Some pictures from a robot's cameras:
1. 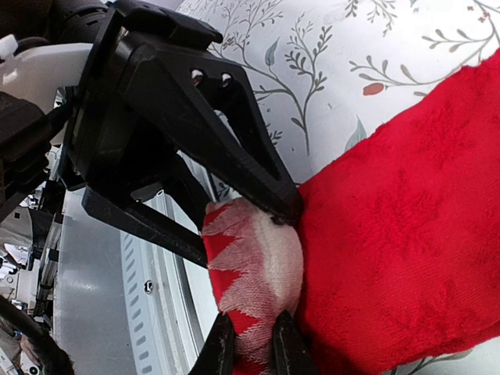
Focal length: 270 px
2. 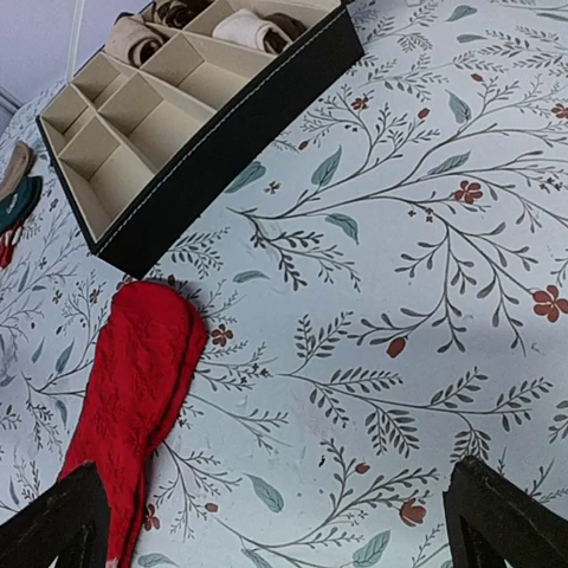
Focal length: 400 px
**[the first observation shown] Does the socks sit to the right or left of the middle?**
right

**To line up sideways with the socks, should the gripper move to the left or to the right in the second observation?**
left

